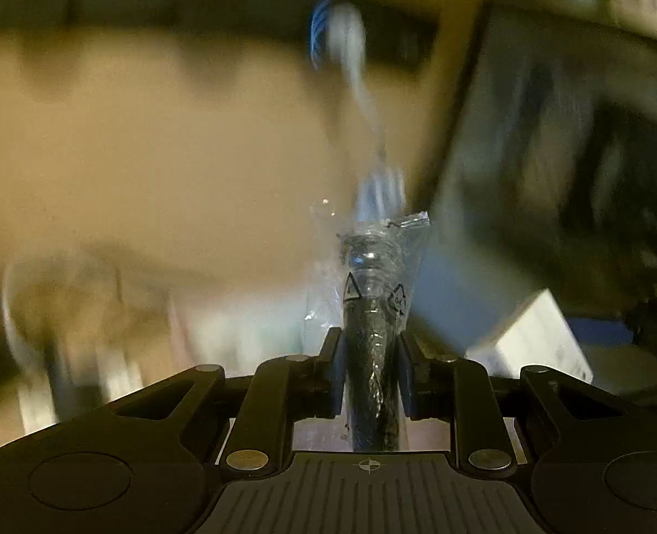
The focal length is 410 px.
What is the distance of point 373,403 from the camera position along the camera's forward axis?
131mm

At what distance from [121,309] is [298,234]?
0.240 m

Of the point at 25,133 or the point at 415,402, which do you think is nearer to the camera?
the point at 415,402

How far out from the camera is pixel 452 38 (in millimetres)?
451

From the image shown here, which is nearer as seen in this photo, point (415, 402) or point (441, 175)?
point (415, 402)

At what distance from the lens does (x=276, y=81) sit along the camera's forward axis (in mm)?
393

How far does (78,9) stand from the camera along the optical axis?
0.820 feet

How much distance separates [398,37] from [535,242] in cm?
27.7

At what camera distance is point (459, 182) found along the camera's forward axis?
0.471m

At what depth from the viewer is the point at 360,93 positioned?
0.367 m

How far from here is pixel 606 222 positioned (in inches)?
12.57

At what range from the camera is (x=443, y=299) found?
486 mm

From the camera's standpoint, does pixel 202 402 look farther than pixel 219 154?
No

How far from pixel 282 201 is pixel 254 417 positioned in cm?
42.0

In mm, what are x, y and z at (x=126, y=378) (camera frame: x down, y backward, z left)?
(116, -375, 209)

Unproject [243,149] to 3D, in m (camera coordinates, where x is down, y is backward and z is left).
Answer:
(-0.124, -0.418, 0.092)

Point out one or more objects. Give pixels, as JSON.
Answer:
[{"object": "clear bag", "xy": [370, 285]}]

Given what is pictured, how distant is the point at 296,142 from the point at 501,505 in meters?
0.439
